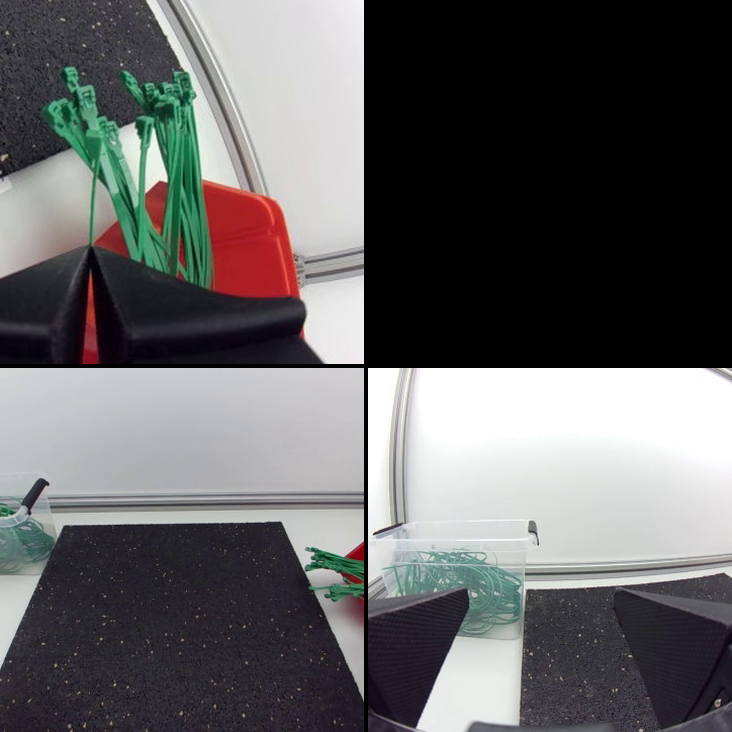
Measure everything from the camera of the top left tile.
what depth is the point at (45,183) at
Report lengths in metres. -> Somewhere near 0.189 metres.
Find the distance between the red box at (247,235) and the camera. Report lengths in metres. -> I'd estimate 0.221 metres.
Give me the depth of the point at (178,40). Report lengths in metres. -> Close to 0.470 metres.
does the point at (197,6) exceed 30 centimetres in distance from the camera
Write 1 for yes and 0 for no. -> 1
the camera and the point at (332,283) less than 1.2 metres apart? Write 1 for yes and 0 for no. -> 1
